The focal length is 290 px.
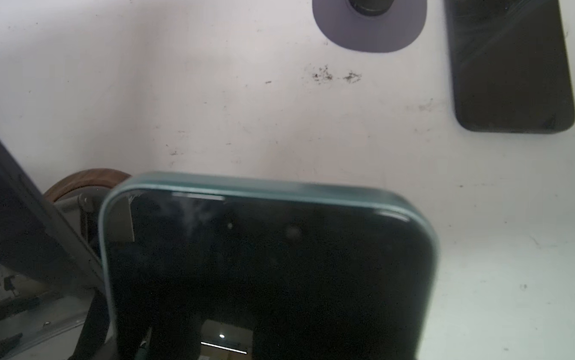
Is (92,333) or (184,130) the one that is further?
(184,130)

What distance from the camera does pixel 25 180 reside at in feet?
0.27

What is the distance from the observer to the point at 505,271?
0.627 feet

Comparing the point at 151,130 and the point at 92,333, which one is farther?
the point at 151,130

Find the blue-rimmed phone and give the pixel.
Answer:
(267, 270)

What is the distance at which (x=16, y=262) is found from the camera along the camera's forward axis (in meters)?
0.09

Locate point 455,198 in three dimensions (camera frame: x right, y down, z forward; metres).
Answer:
(0.104, 0.010, 0.197)

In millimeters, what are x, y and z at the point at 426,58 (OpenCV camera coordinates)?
(96, -81, 213)

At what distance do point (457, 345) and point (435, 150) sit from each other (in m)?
0.11

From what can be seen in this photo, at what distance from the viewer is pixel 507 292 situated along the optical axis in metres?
0.19

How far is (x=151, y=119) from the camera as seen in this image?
18.8cm

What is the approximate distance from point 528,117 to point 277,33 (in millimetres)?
173

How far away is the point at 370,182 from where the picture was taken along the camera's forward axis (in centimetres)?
19.4

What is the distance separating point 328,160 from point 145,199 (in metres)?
0.15

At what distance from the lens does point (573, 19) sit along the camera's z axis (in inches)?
8.95

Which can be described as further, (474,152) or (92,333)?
(474,152)

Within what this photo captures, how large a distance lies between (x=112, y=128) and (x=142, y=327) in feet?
0.52

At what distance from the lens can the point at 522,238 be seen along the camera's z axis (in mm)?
195
